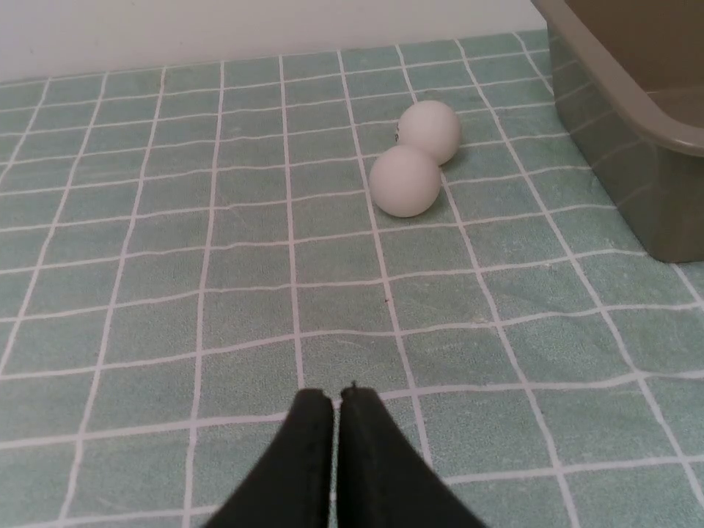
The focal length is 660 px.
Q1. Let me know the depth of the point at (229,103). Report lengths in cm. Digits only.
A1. 48.6

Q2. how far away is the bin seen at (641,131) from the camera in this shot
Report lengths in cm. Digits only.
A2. 27.6

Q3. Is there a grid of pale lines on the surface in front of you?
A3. Yes, pale lines form a grid across the green surface.

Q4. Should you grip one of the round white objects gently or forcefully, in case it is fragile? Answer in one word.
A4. Gently

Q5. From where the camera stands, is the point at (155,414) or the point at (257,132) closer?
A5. point at (155,414)

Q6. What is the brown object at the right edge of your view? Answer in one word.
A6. Container

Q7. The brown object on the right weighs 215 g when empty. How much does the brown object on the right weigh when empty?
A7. 215 g

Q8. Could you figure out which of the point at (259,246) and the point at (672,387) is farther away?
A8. point at (259,246)

